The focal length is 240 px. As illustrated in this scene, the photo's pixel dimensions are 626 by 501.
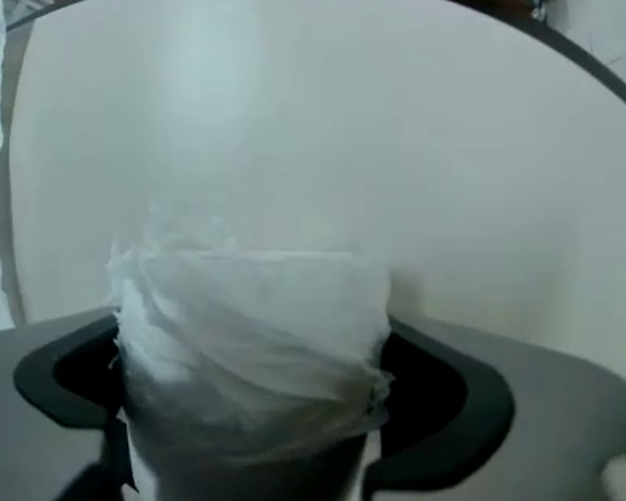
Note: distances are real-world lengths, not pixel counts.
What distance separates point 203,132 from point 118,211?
0.326 ft

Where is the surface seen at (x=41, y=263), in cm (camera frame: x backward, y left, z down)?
(-18.9, 33.4, 4.3)

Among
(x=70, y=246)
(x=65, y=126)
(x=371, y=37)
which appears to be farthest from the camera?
(x=70, y=246)

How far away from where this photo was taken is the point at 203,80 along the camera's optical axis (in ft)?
0.341

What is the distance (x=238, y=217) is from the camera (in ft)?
0.426

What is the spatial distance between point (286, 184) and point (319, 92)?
0.050 meters

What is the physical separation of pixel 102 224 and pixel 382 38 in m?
0.237

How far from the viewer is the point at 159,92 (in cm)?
10.8

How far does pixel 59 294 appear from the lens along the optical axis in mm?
197

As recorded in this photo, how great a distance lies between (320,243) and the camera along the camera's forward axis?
12.9 cm

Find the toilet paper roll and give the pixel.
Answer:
[252,325]

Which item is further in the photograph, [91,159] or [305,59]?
[91,159]

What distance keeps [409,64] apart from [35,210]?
0.386 meters

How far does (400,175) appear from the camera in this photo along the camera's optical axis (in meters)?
0.113

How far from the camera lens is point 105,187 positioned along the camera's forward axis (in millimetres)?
137

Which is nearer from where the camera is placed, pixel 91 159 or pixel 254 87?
pixel 254 87

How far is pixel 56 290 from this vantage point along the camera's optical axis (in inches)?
7.73

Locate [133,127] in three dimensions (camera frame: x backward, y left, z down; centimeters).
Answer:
(-11.8, 12.1, -8.0)
